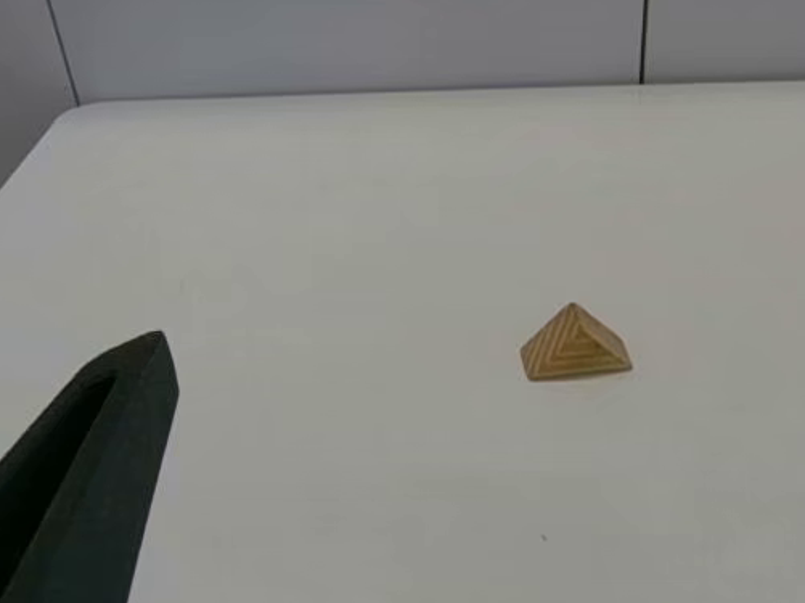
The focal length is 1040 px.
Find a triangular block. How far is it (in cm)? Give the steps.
Pixel: (577, 349)
Opposite edges: (523, 345), (615, 335)
Size in the image = sqrt((615 - 523)**2 + (345 - 335)**2) = 93 px
True size ~ 4.2 cm
Distance = focal length * true size / size in the image = 1040 * 4.2 / 93 = 47.0 cm
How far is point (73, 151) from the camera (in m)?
0.657
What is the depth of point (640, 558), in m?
0.382
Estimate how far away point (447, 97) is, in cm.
70.6
